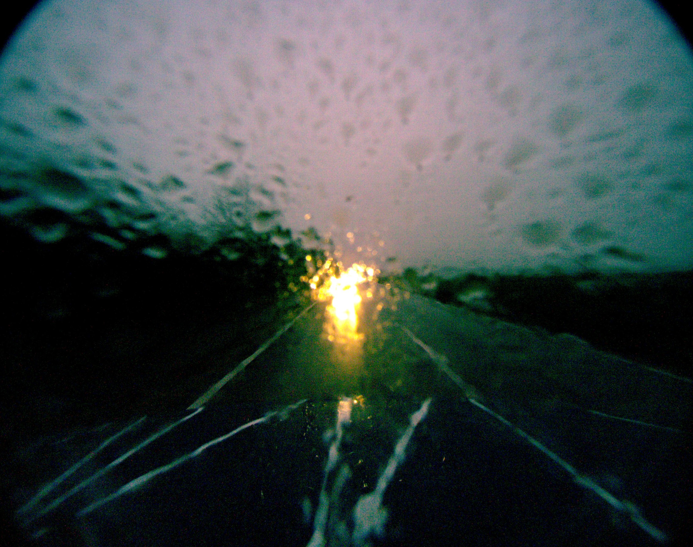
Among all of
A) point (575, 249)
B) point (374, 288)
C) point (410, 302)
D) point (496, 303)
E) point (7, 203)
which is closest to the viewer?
point (575, 249)

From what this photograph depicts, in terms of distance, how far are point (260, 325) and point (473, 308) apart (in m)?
9.68

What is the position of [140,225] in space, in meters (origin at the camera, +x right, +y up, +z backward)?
(-8.99, 2.21, -10.55)

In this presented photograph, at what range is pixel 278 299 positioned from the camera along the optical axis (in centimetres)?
1938

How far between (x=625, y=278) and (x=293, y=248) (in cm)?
6901

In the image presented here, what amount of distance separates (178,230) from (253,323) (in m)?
6.72

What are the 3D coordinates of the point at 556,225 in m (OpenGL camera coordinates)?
(1.74, 0.43, -2.03)

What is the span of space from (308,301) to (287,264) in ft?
47.9

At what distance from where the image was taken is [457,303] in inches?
520

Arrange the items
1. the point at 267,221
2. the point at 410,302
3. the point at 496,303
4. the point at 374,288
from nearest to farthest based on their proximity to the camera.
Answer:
the point at 410,302, the point at 496,303, the point at 374,288, the point at 267,221

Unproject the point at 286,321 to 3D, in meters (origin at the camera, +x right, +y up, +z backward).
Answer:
(-2.38, -1.75, -9.44)

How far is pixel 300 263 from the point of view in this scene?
1255 inches

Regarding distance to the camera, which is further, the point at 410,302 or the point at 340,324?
the point at 410,302

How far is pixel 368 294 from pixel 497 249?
1683cm

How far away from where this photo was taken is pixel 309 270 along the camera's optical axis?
160 feet

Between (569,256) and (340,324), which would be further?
(340,324)

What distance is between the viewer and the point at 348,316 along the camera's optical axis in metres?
9.33

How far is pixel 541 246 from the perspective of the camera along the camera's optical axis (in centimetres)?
220

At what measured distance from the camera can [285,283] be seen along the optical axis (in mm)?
31839

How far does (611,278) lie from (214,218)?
252 ft

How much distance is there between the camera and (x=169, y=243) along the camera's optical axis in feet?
35.5

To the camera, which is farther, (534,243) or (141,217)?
(141,217)

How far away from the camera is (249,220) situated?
79.0 feet
